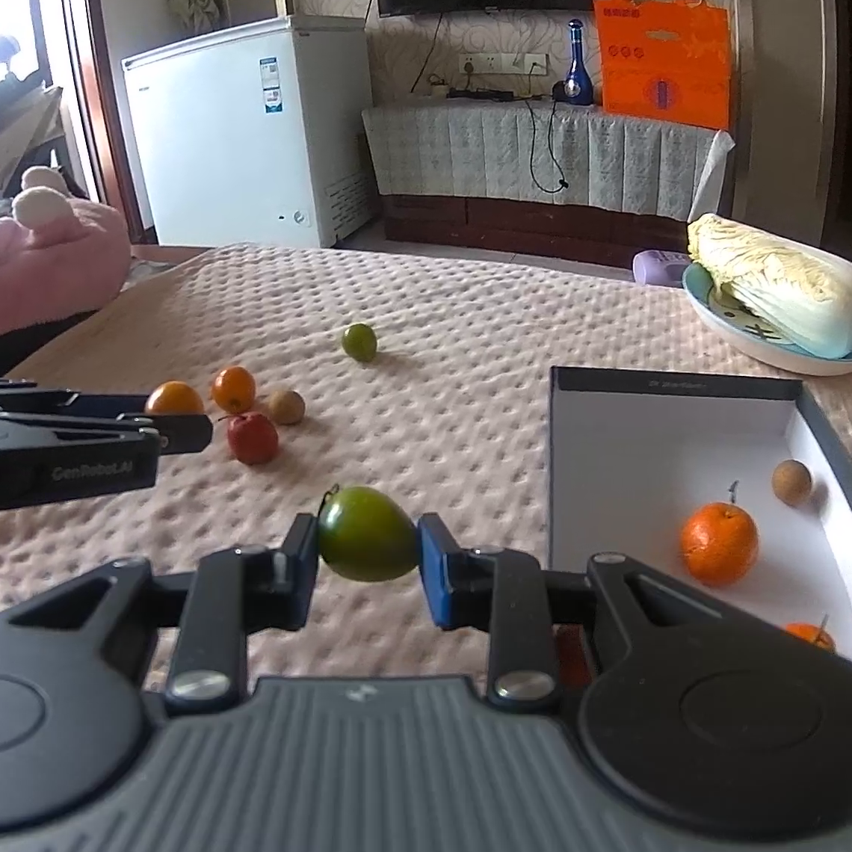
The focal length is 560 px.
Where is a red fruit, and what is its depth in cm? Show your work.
Pixel: (253, 441)
Opposite edges: (246, 412), (259, 463)
Span in pixels = sqrt((259 - 246)**2 + (463 - 412)**2) = 53 px
True span ~ 3.1 cm
Depth = focal length * true span / span in pixels = 560 * 3.1 / 53 = 32.8 cm
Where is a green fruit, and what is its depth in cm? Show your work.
Pixel: (365, 536)
Opposite edges: (367, 487), (369, 581)
Span in pixels = sqrt((369 - 367)**2 + (581 - 487)**2) = 94 px
True span ~ 2.4 cm
Depth = focal length * true span / span in pixels = 560 * 2.4 / 94 = 14.3 cm
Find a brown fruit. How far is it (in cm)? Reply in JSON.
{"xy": [789, 478], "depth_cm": 23.4}
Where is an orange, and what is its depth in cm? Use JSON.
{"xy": [719, 539], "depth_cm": 20.2}
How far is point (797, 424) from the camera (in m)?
0.266
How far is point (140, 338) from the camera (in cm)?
49.9
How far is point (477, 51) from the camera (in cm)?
183.1
